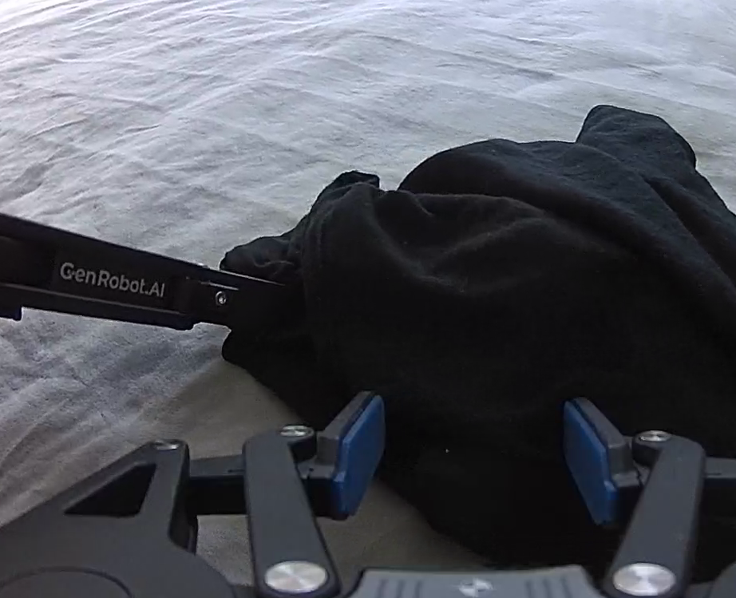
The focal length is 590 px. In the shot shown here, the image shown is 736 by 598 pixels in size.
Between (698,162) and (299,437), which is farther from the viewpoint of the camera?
(698,162)

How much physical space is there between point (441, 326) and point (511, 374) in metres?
0.023

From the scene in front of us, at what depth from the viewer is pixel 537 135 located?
336 millimetres

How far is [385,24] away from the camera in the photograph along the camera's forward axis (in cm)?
47.2

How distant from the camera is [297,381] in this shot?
20.7 centimetres

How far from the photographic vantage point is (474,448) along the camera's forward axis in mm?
145

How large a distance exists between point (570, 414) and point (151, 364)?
16.8 centimetres

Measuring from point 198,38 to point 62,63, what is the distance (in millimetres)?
136

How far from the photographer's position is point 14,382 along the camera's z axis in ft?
0.712

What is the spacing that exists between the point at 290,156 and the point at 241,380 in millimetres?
155

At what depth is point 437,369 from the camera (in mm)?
155

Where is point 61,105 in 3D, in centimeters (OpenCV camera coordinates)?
(-24.2, -14.1, 39.8)

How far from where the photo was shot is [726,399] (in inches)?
5.26

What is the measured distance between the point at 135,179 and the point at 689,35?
502mm

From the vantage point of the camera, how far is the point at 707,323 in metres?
0.150

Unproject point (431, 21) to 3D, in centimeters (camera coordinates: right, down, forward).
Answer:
(5.0, -24.3, 48.2)

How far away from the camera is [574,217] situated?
16.6cm

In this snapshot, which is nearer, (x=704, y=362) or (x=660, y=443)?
(x=660, y=443)

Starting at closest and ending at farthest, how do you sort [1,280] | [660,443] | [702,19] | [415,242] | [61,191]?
[660,443], [1,280], [415,242], [61,191], [702,19]

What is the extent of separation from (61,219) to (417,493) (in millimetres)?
247

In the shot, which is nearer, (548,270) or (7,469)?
(548,270)

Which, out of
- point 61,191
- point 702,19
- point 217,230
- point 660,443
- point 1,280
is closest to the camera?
point 660,443

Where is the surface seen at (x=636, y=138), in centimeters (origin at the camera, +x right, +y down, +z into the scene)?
(12.5, -7.6, 25.3)
